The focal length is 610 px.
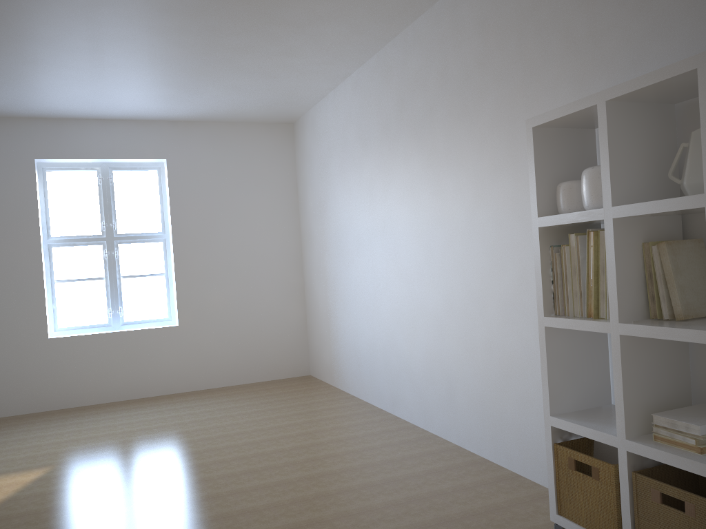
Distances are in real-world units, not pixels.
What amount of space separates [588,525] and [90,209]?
18.0 ft

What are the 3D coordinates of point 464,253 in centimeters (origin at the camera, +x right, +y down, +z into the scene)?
(67, -12, 369)

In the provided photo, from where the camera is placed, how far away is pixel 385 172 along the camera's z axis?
4629 millimetres

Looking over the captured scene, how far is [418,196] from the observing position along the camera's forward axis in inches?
164

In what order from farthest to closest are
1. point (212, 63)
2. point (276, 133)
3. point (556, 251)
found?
point (276, 133) → point (212, 63) → point (556, 251)

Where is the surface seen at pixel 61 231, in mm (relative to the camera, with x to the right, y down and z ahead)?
(-2917, -424, 6107)

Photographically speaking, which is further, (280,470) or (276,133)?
(276,133)

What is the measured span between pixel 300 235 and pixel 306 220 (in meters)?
0.28

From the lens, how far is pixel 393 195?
4.54m

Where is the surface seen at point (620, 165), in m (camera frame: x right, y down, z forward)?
(0.94, -0.38, 2.15)

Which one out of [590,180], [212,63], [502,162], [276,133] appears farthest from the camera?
[276,133]

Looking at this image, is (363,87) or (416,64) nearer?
(416,64)

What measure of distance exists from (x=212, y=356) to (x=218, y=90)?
2.71 m

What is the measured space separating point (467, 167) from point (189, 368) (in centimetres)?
394

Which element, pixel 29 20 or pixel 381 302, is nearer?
pixel 29 20

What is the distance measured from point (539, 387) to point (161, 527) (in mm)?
1991

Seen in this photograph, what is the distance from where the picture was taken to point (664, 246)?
2101 mm

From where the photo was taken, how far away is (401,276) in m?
4.50

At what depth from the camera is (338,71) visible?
16.4 ft

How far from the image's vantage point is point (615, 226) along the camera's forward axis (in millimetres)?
2137

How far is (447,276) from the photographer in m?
3.89

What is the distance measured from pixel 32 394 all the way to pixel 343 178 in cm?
357

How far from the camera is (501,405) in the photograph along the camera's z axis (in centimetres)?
344
